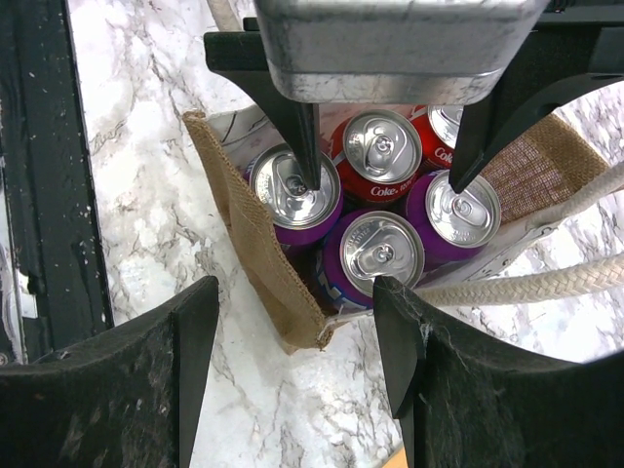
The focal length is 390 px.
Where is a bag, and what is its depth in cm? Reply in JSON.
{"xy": [531, 175], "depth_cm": 27.9}
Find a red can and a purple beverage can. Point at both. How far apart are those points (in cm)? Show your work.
Red can: pixel (375, 150), depth ~ 24.8 cm
Purple beverage can: pixel (304, 214), depth ~ 22.8 cm
Offset in the image plane ~ 6.2 cm
Depth offset = 24.8 - 22.8 = 2.0 cm
Straight-line distance = sqrt(offset in the image plane**2 + depth offset**2) = sqrt(6.2**2 + 2.0**2) = 6.5 cm
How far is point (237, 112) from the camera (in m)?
0.20
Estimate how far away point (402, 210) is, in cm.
26.9
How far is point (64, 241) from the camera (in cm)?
31.1
